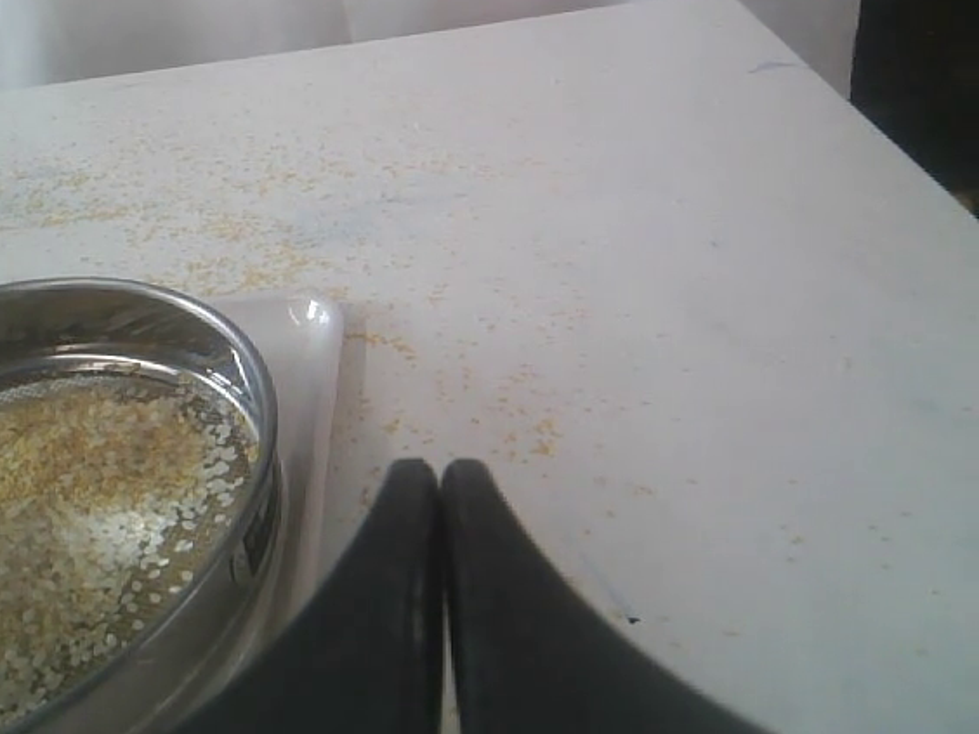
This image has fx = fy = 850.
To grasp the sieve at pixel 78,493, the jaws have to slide left.
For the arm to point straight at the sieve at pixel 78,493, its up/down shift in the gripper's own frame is 10.8cm down.
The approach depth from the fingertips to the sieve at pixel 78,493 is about 17.8cm.
